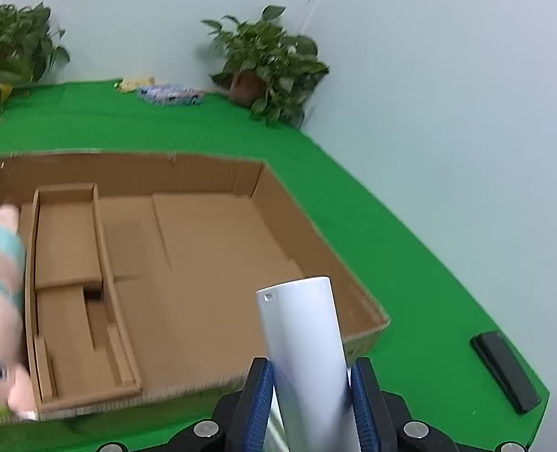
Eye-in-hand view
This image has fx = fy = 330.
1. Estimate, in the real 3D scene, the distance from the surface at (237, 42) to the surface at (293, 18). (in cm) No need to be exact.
30 centimeters.
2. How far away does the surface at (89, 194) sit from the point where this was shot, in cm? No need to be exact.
35 centimeters.
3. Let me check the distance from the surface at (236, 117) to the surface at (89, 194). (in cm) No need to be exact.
68 centimeters.
